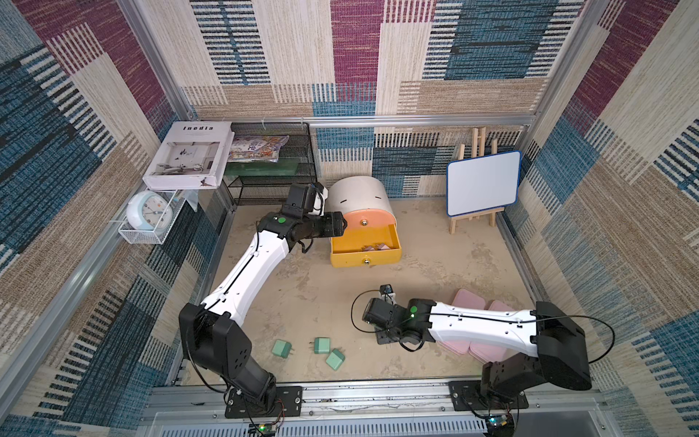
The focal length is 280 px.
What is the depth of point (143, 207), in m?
0.63
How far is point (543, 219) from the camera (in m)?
0.96
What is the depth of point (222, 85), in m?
0.87
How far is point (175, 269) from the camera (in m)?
0.88
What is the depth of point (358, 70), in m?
0.84
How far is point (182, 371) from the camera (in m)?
0.82
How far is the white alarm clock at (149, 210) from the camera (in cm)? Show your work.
Endpoints: (149, 190), (149, 230)
True span ≈ 9.7 cm
Span in pixels = 230 − 190 = 40 px
Distance = focal length × true span / span in pixels = 280 × 9.7 / 40 = 67.9 cm
